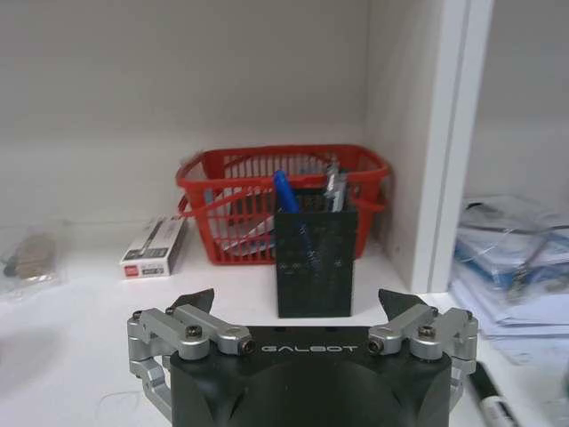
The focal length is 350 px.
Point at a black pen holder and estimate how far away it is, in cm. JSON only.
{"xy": [314, 262], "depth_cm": 31.2}
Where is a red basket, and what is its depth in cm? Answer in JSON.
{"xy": [222, 181], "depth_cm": 36.9}
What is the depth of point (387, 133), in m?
0.42
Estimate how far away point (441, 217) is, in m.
0.33
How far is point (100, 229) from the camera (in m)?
0.56
